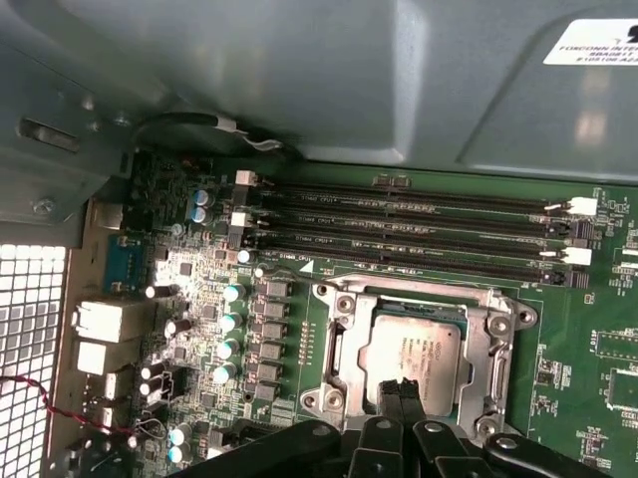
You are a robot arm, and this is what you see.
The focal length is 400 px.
Tell me: the spot at pixel (x=117, y=423) or the cpu cover at (x=491, y=348), which is nearer the camera?
Answer:
the cpu cover at (x=491, y=348)
Tell me: the spot at pixel (x=39, y=318) or the case wall at (x=400, y=80), which is nearer the camera?
Answer:
the case wall at (x=400, y=80)
Tell me: the spot at pixel (x=448, y=343) or the spot at pixel (x=444, y=130), which is nearer the camera?
Answer:
the spot at pixel (x=444, y=130)
